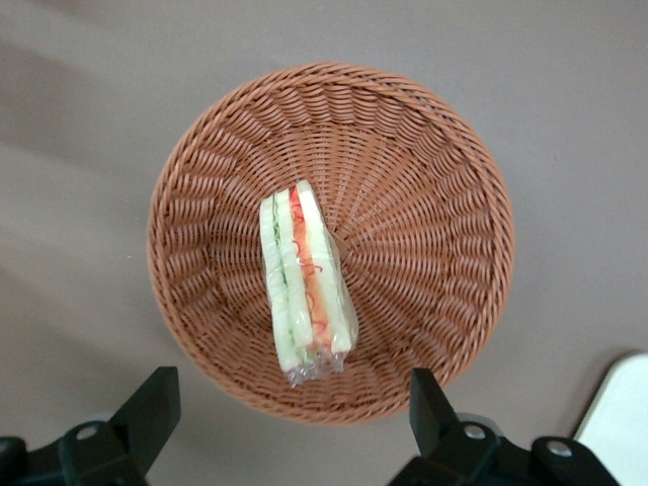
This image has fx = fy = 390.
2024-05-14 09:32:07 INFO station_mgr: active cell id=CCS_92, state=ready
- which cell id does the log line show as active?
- CCS_92
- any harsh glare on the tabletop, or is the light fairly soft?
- fairly soft, with gentle shadows
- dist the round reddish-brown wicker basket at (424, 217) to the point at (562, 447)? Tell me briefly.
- Looks like 26.0 cm.
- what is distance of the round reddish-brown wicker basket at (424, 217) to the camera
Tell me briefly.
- The camera is 34.2 cm from the round reddish-brown wicker basket at (424, 217).
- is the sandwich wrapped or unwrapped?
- wrapped in clear plastic
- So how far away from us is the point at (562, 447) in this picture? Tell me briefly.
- The depth is 9.4 cm.
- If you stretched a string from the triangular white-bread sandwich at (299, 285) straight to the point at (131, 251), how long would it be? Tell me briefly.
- I get 20.1 cm.
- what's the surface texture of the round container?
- woven wicker
